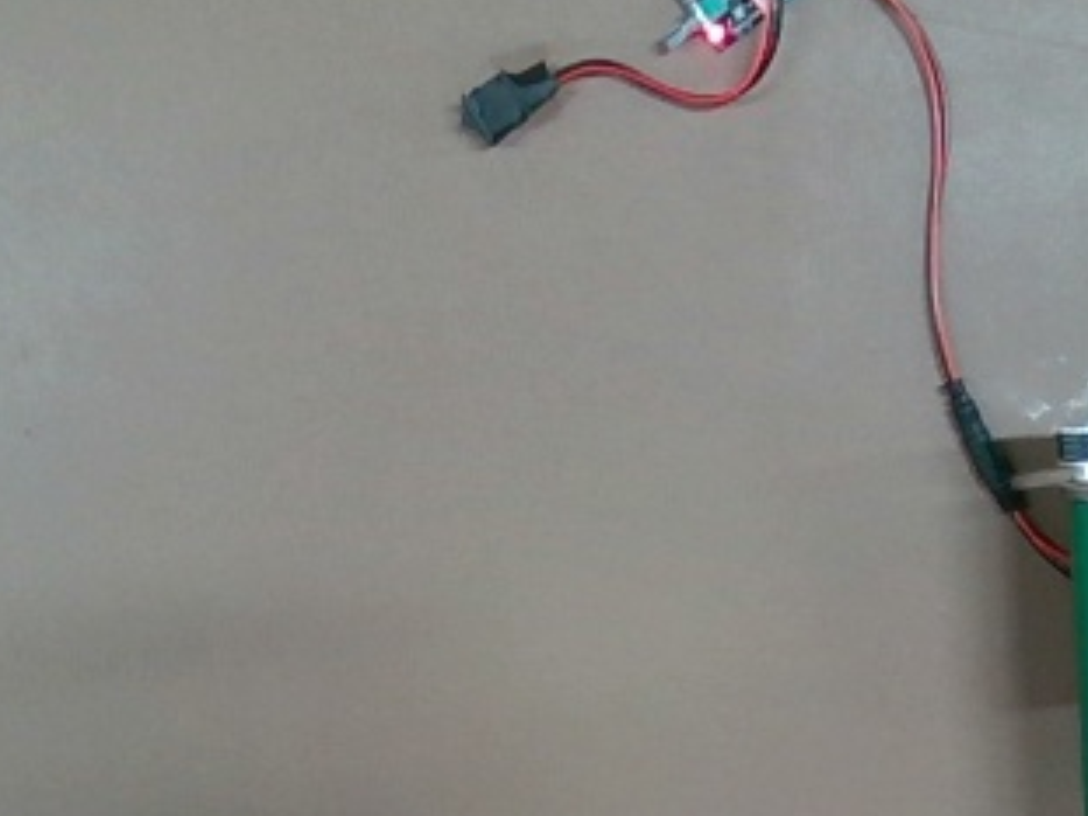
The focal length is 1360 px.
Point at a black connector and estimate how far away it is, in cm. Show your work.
Position in the image: (505, 99)
Edge pixels: (467, 128), (548, 67)
Size in pixels = √((548 − 467)² + (128 − 67)²) = 101 px
Real size ≈ 3.9 cm
Distance from the camera = focal length × real size / size in pixels = 1360 × 3.9 / 101 = 52.5 cm
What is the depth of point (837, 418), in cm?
56.0
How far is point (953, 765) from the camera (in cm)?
58.9
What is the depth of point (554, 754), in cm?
59.2
